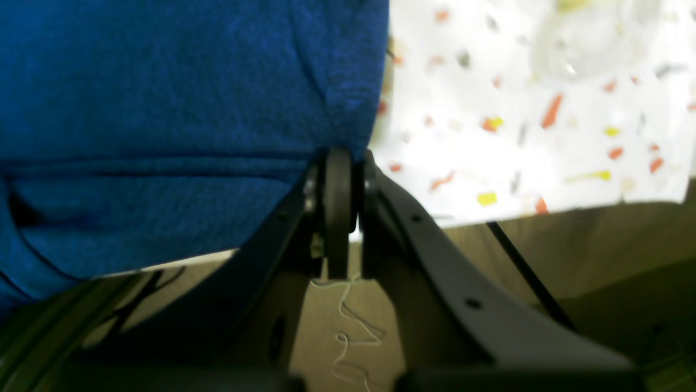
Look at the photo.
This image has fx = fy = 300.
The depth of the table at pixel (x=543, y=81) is 161 millimeters.
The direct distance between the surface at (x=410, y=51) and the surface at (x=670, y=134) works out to 163 millimeters.
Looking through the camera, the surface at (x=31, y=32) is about 129 millimeters away.
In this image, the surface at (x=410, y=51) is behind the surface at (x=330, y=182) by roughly 58 millimeters.
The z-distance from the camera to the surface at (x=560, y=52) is 154 millimeters.
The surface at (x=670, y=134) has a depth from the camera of 173 millimeters.
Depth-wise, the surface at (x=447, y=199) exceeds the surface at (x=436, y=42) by 32 millimeters.
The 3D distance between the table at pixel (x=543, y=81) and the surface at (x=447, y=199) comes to 82 millimeters.
